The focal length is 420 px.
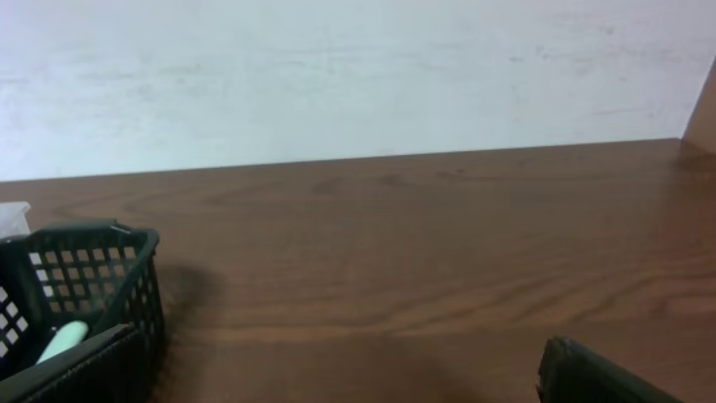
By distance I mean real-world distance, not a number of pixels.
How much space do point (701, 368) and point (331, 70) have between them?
1.548 feet

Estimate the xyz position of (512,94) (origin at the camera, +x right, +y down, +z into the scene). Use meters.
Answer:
(0.218, -0.151, 0.605)

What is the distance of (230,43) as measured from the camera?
1.718 feet

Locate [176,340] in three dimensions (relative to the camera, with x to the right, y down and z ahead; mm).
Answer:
(-144, 110, 323)

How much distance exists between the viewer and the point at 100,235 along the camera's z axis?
303 mm

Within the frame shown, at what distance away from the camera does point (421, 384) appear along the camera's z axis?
287mm

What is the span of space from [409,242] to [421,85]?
0.815 ft

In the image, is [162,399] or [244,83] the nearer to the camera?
[162,399]

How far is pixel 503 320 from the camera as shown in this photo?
1.105ft

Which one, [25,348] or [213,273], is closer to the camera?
[25,348]

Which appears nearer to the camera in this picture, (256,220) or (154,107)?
(256,220)

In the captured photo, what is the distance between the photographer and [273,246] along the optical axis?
0.434 metres

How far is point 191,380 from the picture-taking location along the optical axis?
0.290 metres

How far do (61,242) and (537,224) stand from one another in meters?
0.445

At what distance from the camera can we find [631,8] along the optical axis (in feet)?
1.855

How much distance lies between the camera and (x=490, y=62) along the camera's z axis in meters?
0.577

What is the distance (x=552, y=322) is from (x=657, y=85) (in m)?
0.479

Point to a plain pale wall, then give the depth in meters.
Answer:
(317, 58), 0.543 meters
